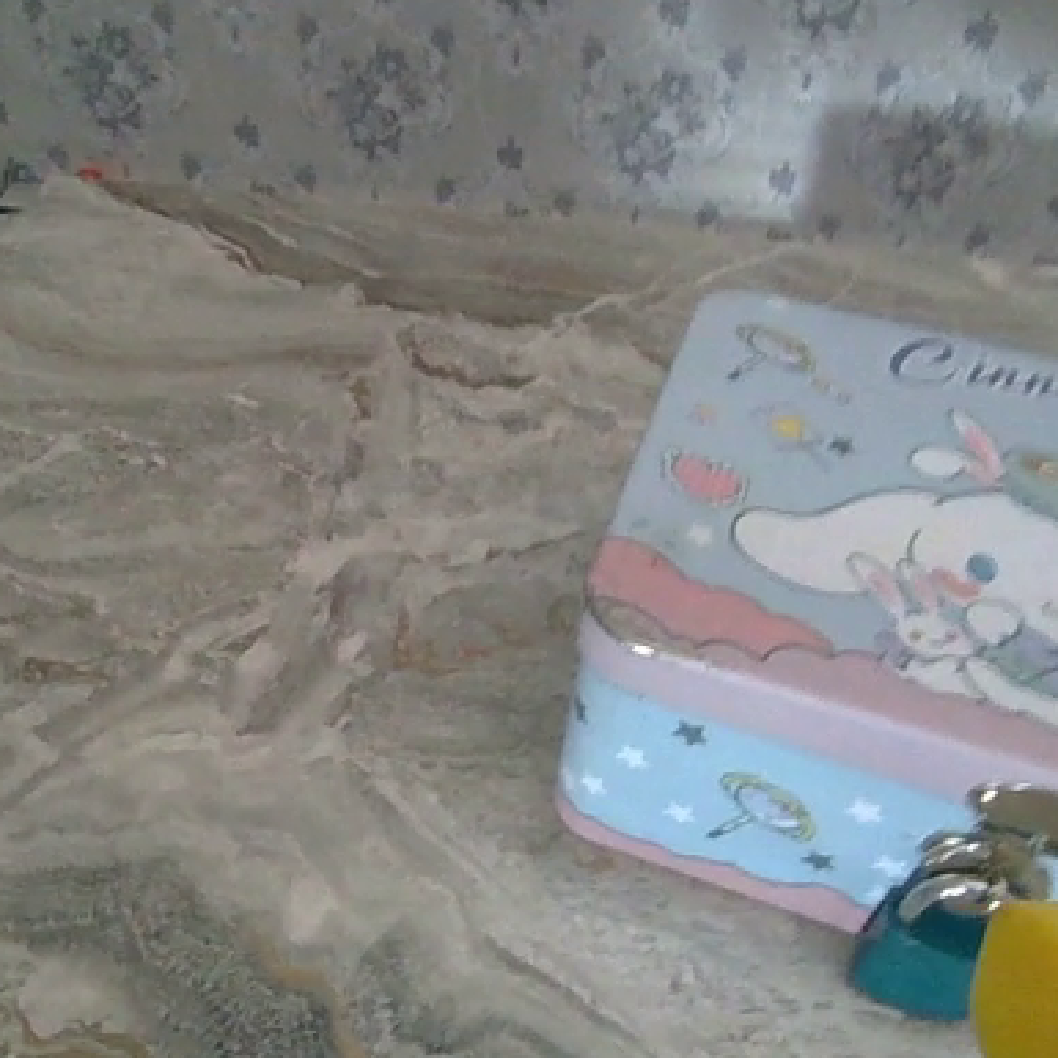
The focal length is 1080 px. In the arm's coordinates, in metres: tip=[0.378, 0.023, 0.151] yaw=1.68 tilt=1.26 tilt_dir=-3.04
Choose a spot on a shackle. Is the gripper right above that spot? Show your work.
Shackle: at (952, 894)
Going straight down, the gripper lands: below the picture
Offset right in the picture ≈ 0.100 m
Offset up in the picture ≈ 0.062 m
Picture right, in the arm's axes = (cos(yaw), sin(yaw)) = (cos(1.68), sin(1.68)) = (-0.109, 0.994)
Picture up, in the arm's axes = (-sin(yaw), cos(yaw)) = (-0.994, -0.109)
Move = offset right × picture right + offset up × picture up = 0.100 × (-0.109, 0.994) + 0.062 × (-0.994, -0.109) = (-0.073, 0.093) m
New position = tip + move = (0.378, 0.023) + (-0.073, 0.093) = (0.305, 0.116) m
Length of the move = √((-0.073)² + 0.093²) = 0.118 m
Lined up (within 0.02 m)? 0.118 ≥ 0.02, so no
